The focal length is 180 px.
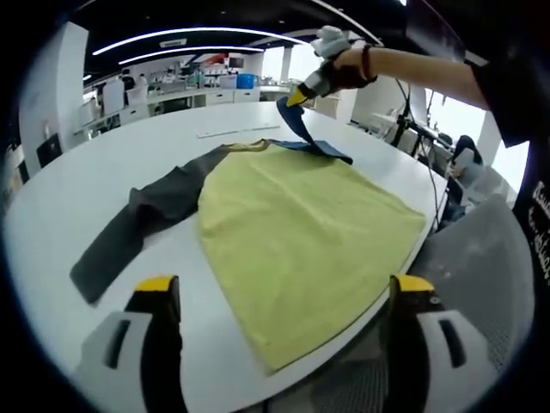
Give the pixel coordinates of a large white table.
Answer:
(104, 164)

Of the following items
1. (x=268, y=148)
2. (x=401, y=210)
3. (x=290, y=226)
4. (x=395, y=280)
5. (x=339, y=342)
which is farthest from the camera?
(x=268, y=148)

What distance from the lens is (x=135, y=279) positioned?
14.5 cm

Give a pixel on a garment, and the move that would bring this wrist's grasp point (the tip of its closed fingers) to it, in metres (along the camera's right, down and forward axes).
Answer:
(302, 224), offset (0.030, -0.021, 0.127)

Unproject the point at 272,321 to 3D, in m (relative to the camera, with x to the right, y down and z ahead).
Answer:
(-0.009, 0.111, 0.145)

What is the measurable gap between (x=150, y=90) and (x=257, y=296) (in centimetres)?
580.0

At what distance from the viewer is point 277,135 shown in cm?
54.7

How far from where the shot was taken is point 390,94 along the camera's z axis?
11.834ft

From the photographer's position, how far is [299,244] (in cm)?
22.2

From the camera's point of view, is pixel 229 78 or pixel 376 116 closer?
pixel 376 116

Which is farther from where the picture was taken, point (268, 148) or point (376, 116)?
point (376, 116)

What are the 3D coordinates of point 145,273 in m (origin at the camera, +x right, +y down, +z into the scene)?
(-0.160, 0.082, 0.156)

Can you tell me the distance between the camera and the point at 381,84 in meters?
3.682

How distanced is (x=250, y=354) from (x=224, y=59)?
7595 millimetres

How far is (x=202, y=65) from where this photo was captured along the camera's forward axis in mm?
4352

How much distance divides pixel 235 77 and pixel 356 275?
3135 millimetres

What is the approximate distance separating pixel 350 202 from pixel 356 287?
162mm

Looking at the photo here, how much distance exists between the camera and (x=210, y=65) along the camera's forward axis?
14.810ft

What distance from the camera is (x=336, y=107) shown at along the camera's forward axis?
3779mm
